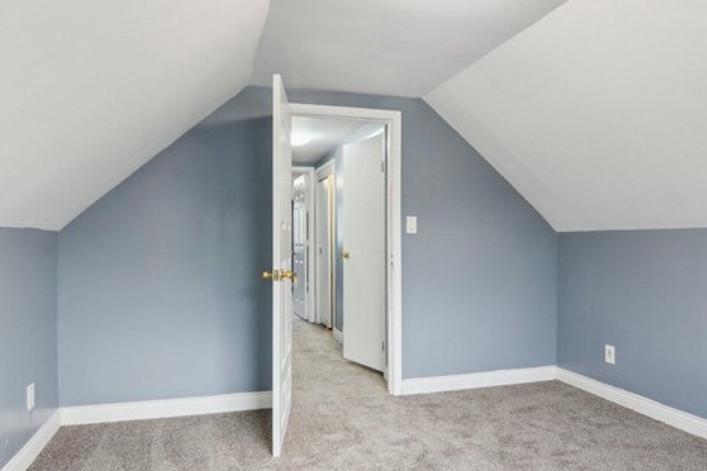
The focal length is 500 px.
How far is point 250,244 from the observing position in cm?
316

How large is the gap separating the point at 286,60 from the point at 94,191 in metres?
1.28

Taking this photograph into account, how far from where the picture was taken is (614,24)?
2102mm

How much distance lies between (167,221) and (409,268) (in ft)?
5.30

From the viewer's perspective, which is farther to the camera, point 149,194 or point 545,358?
point 545,358

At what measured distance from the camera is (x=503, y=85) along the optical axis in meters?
2.90

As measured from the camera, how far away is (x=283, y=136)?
8.95ft

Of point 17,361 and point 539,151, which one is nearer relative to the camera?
point 17,361

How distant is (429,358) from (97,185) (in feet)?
7.75

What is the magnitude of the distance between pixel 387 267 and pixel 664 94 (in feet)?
6.32

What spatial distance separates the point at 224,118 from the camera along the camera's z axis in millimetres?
3150

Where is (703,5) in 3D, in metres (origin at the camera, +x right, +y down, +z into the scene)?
(1.21, -0.80, 1.79)

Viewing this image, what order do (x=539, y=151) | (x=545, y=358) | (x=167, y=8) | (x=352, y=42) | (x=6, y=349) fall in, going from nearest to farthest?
1. (x=167, y=8)
2. (x=6, y=349)
3. (x=352, y=42)
4. (x=539, y=151)
5. (x=545, y=358)

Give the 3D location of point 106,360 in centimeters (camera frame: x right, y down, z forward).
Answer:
(-145, 73, 291)

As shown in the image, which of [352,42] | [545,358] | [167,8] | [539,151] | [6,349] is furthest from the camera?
[545,358]

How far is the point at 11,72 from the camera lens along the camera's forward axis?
3.89 ft

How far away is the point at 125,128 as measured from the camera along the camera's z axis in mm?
2201

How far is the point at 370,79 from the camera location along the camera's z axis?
10.3 ft

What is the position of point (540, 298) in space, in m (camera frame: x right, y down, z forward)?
(1.40, 0.47, 3.77)

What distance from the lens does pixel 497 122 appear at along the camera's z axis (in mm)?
3191

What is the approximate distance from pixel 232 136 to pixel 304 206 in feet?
13.3

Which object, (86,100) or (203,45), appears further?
(203,45)

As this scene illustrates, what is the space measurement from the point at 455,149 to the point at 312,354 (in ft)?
7.54
